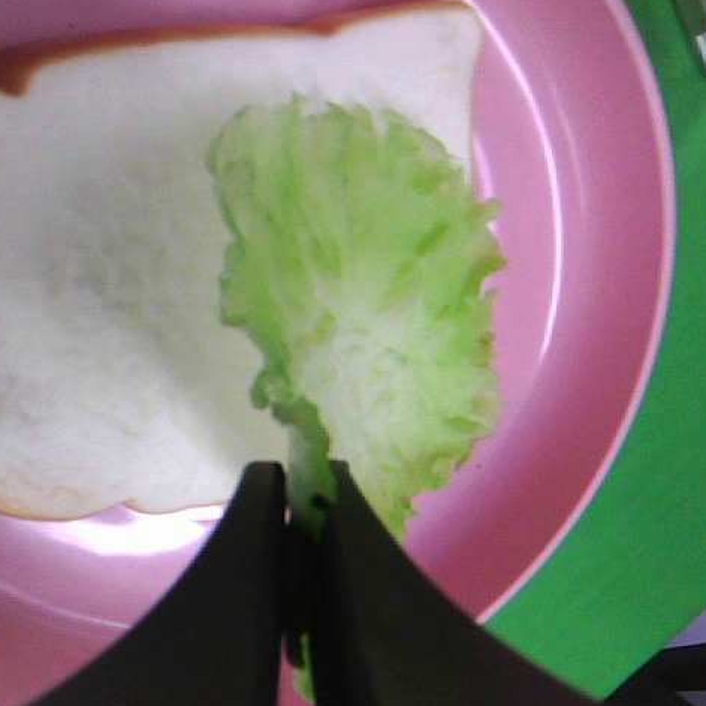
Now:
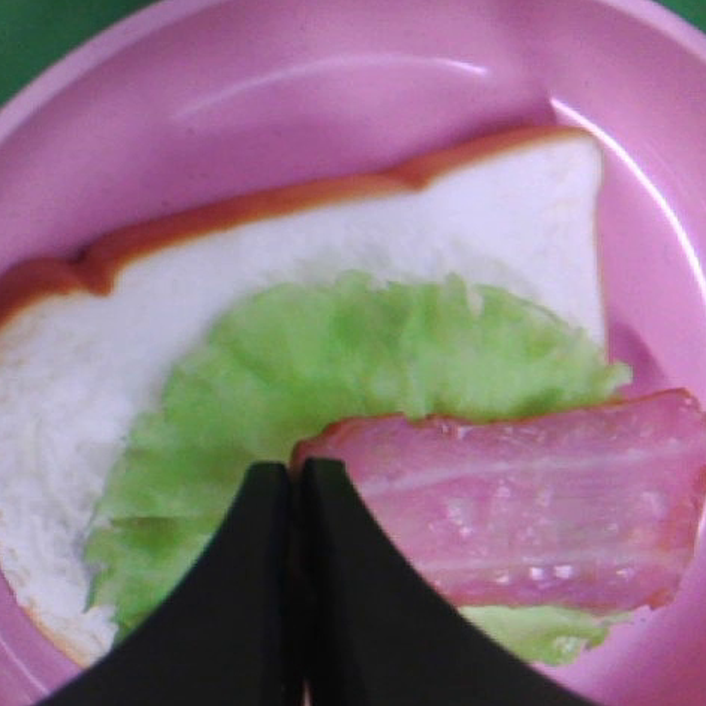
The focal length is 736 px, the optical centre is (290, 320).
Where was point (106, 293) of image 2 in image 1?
[19, 93]
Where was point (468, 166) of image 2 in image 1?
[373, 19]
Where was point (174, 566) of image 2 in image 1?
[76, 383]
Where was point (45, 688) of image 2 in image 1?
out of view
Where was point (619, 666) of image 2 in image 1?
[455, 509]
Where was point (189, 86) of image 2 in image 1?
out of view
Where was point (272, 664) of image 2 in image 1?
on the gripper
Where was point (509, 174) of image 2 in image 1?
[407, 32]
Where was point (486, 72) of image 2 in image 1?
out of view
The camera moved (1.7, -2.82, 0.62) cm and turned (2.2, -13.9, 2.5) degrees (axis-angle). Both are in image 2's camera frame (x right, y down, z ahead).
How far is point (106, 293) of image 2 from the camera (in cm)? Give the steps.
Same point in image 1: (19, 93)
Lens distortion: small
Corrected for the turn = (19, 93) rotated by (-2.2, 13.9, -2.5) degrees = (202, 143)
Shift in y = 143 − 293 = -150 px
Pixels from centre = 143 − 320 = -177 px
Depth = (focal length × move down − pixels from centre × move ahead) / shift = (736 × (-2.82) − (-177) × 0.62) / (-150) = (-2075.52 − (-109.74)) / (-150) = -1965.78 / (-150) = 13.1 cm
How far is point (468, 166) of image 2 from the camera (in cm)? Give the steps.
Same point in image 1: (373, 19)
Lens distortion: small
Corrected for the turn = (373, 19) rotated by (-2.2, 13.9, -2.5) degrees = (546, 28)
Shift in y = 28 − 166 = -138 px
Pixels from centre = 28 − 320 = -292 px
Depth = (focal length × move down − pixels from centre × move ahead) / shift = (736 × (-2.82) − (-292) × 0.62) / (-138) = (-2075.52 − (-181.04)) / (-138) = -1894.48 / (-138) = 13.7 cm
